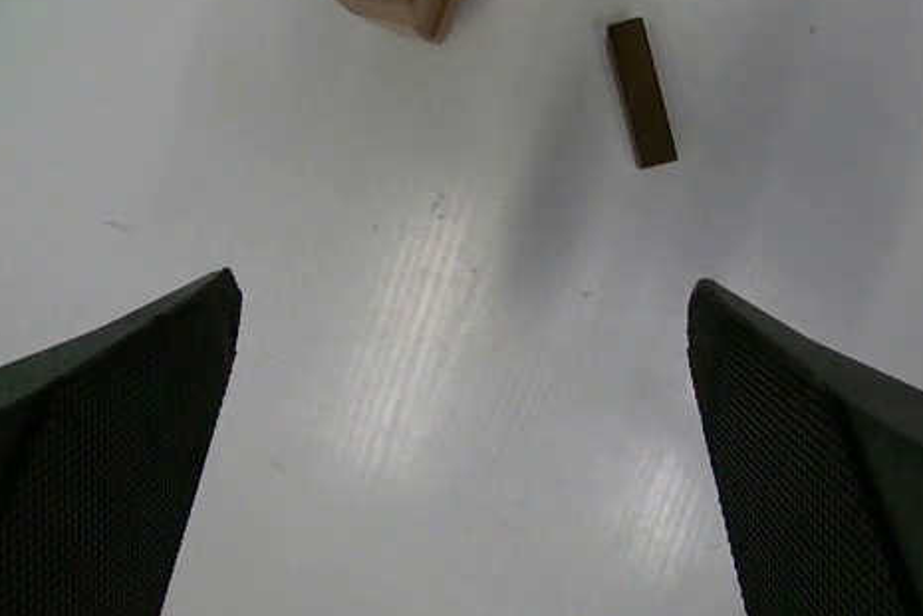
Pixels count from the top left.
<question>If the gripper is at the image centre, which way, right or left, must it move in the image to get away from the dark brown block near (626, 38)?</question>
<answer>left</answer>
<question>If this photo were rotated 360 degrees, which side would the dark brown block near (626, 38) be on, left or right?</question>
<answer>right</answer>
